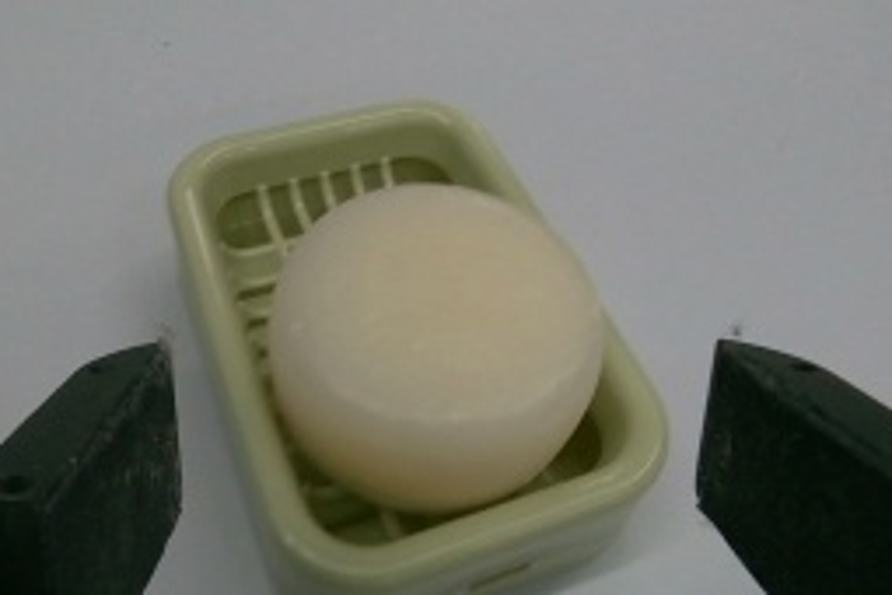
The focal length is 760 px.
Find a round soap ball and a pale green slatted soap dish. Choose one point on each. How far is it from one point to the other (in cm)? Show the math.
Round soap ball: pixel (435, 323), depth ≈ 14.3 cm
Pale green slatted soap dish: pixel (372, 565), depth ≈ 13.5 cm
Gap in the image plane ≈ 4.5 cm
Depth gap = 14.3 − 13.5 = 0.8 cm
Distance = √(gap in the image plane² + depth gap²) = √(4.5² + 0.8²) = 4.6 cm
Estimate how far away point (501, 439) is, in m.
0.137
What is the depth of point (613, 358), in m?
0.162
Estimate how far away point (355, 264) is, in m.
0.151
